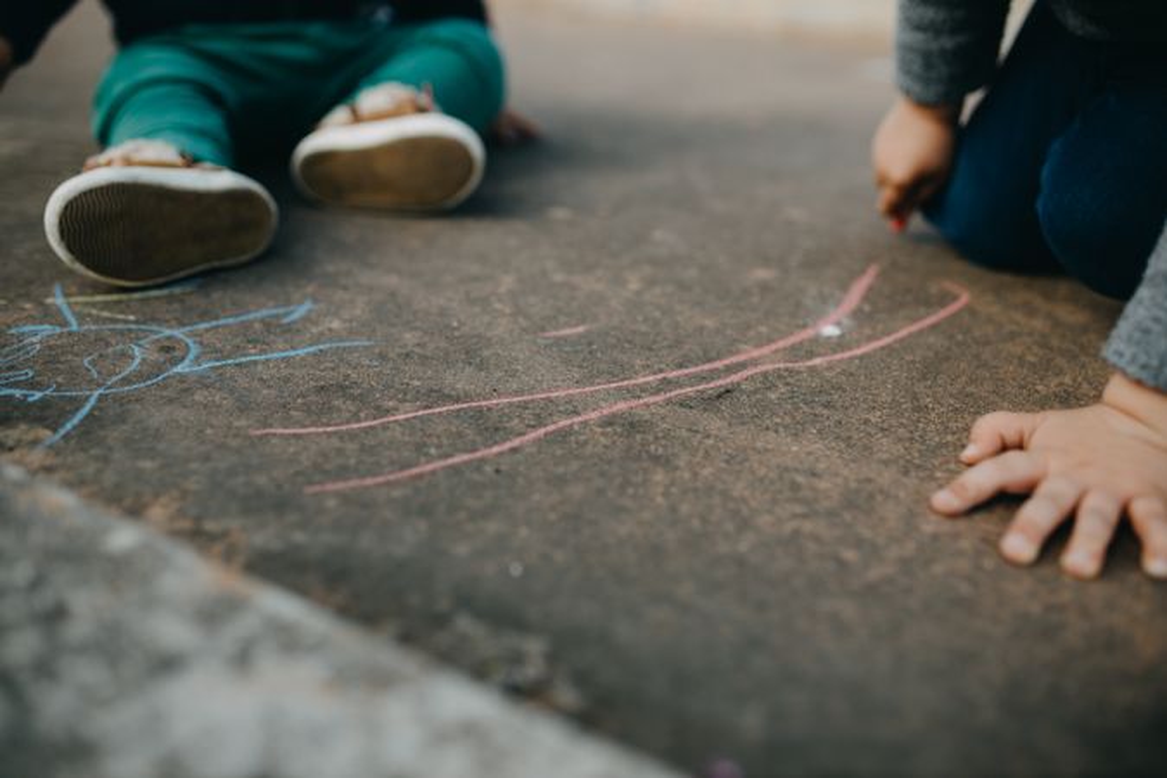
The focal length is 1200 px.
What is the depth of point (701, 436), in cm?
60.0
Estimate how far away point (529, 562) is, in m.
0.515
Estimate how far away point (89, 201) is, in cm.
66.9
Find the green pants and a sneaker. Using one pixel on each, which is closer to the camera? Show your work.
Green pants: at (284, 82), depth ≈ 90.5 cm
Sneaker: at (156, 216), depth ≈ 69.5 cm
Compare the depths: 69.5 < 90.5
Closer to the camera: sneaker
